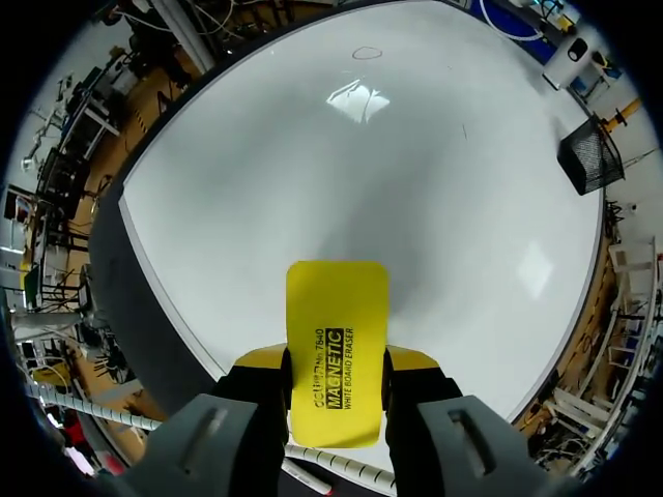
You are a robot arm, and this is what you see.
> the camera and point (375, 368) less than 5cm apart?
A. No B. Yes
A
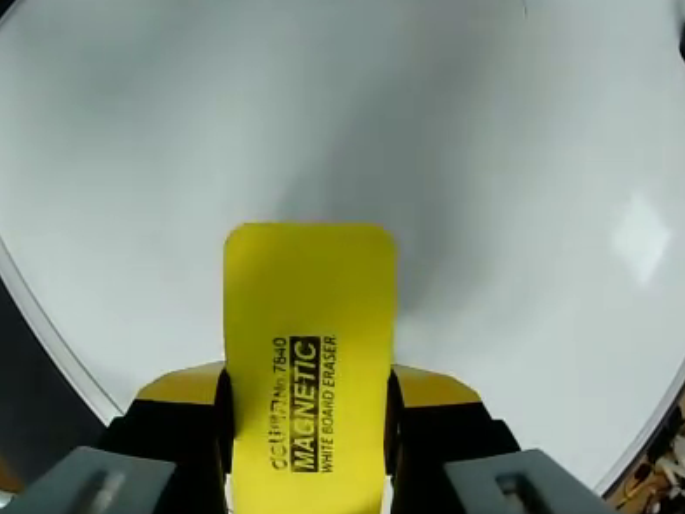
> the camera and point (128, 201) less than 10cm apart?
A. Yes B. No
B
